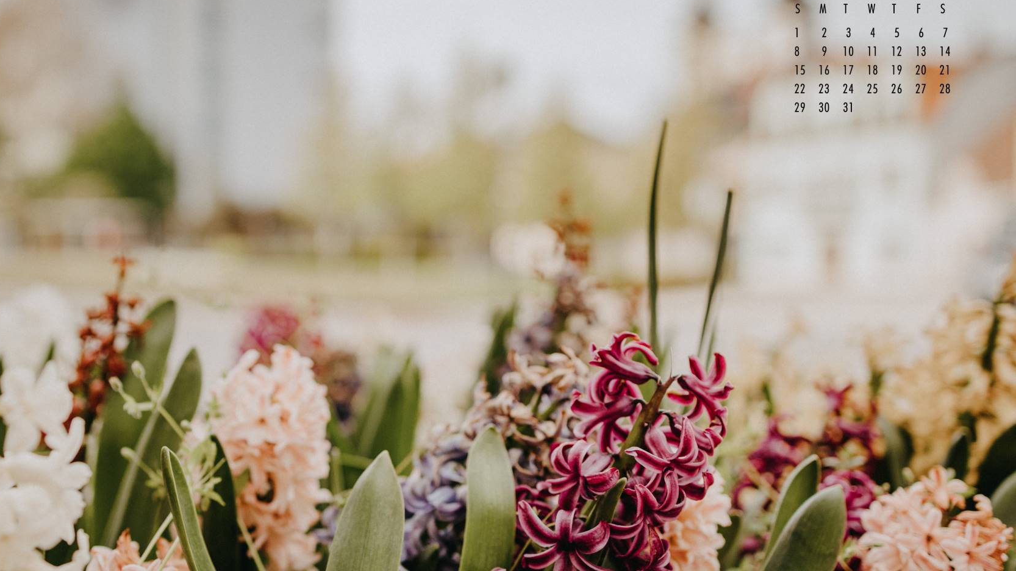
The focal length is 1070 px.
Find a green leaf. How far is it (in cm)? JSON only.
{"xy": [123, 420], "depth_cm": 67.6}
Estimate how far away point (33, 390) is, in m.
0.493
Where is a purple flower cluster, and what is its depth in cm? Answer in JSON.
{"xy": [630, 455], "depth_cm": 53.6}
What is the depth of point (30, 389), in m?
0.493
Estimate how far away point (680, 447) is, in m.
0.531
